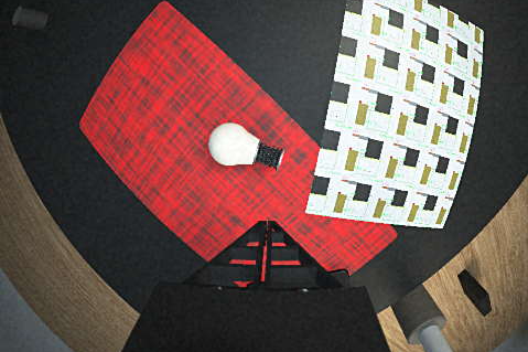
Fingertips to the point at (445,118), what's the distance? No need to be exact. approximately 253 mm
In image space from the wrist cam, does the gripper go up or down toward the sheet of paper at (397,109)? up
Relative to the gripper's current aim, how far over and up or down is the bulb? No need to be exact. 27 mm left and 36 mm up
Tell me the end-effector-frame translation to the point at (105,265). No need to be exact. 298 mm left, 175 mm down and 107 mm forward
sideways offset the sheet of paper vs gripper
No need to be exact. 143 mm right
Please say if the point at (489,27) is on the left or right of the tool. right
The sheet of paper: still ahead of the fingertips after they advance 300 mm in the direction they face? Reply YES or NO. NO
